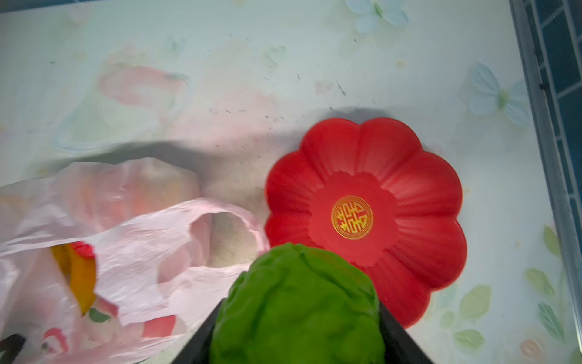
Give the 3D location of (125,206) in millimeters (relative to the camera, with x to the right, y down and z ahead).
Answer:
(-199, 18, 239)

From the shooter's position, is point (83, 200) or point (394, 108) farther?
point (394, 108)

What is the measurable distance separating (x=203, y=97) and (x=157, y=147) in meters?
0.115

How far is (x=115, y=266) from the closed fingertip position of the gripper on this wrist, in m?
0.211

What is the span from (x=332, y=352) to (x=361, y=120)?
0.324 m

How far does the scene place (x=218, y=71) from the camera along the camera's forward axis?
36.9cm

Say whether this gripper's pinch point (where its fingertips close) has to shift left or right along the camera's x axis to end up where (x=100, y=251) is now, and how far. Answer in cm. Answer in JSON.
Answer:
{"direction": "left", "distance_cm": 19.1}

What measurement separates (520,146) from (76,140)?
73.9 cm

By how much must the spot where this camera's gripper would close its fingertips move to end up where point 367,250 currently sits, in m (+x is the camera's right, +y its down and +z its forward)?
(0.106, 0.032, 0.206)

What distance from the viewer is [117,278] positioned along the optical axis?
204mm

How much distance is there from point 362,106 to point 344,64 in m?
0.079

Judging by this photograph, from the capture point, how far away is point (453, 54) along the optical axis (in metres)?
0.338

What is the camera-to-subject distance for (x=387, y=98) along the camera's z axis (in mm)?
335

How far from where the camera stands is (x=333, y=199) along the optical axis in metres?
0.315

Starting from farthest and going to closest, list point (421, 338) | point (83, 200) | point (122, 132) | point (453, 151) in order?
point (122, 132)
point (453, 151)
point (421, 338)
point (83, 200)

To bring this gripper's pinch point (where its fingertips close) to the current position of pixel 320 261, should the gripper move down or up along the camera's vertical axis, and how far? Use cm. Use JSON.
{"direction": "up", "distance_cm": 2.5}

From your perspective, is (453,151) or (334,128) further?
(453,151)

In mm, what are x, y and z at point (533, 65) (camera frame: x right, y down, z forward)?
(377, -185, 325)

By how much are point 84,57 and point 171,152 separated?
10.66 inches

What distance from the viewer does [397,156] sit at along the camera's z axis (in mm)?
291

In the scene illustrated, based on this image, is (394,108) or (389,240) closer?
(389,240)

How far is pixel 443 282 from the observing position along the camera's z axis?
0.244 metres

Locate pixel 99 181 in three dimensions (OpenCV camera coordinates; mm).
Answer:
(-240, -10, 251)

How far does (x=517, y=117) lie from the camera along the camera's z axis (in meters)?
0.314

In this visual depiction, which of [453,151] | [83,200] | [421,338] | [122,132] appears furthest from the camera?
[122,132]

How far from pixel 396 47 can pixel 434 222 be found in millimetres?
276

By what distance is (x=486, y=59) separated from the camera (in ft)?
1.088
